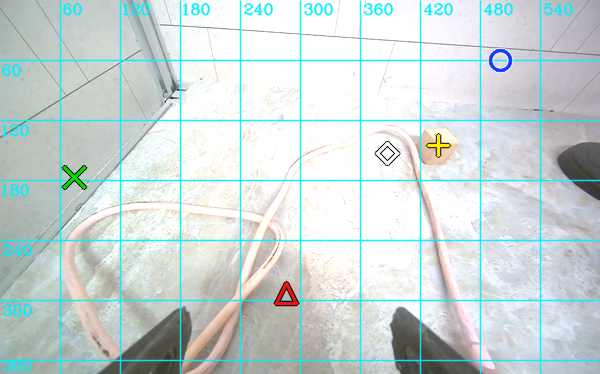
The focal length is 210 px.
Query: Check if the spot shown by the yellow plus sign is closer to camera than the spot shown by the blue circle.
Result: yes
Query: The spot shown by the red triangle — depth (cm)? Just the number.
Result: 15.8
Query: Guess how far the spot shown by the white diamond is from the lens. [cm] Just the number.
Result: 26.5
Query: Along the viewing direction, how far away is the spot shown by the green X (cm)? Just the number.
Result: 23.7
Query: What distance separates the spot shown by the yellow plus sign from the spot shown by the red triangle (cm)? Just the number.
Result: 22.8
